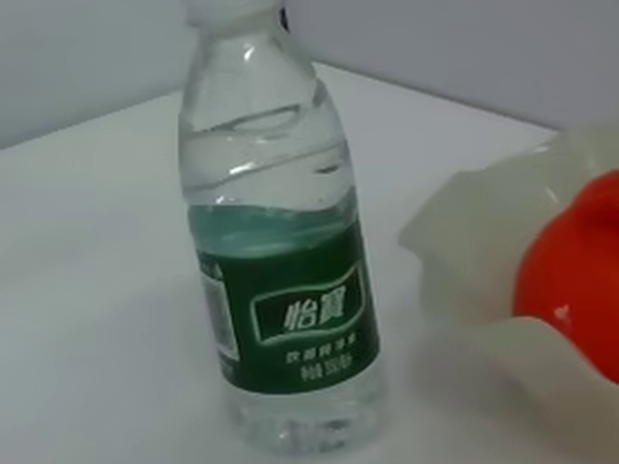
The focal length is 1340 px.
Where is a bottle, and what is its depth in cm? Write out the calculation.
Location: (266, 172)
Opposite edges: (190, 217), (352, 188)
Size in pixels = √((352 − 190)² + (217 − 188)²) = 165 px
True size ≈ 5.8 cm
Depth = focal length × true size ÷ size in pixels = 1340 × 5.8 ÷ 165 = 47.1 cm
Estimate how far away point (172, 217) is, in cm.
75.2
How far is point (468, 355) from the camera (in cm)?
54.0
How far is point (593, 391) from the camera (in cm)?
42.8
